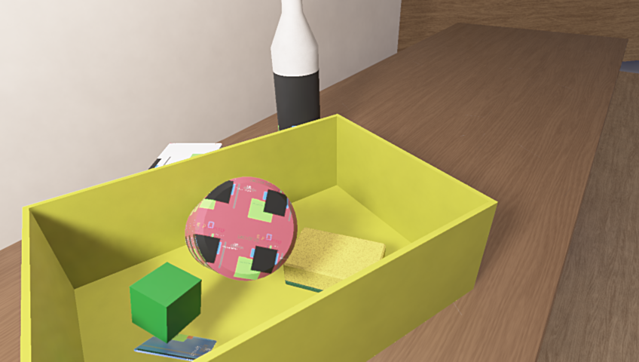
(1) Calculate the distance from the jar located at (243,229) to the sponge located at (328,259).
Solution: About 12.9 centimetres.
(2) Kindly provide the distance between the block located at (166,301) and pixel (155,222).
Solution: Straight line: 16.6 centimetres.
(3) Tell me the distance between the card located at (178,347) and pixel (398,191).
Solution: Around 29.4 centimetres, point to point.
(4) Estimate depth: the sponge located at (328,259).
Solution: The sponge located at (328,259) sits about 41.9 centimetres away.
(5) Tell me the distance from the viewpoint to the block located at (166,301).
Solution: 31.3 centimetres.
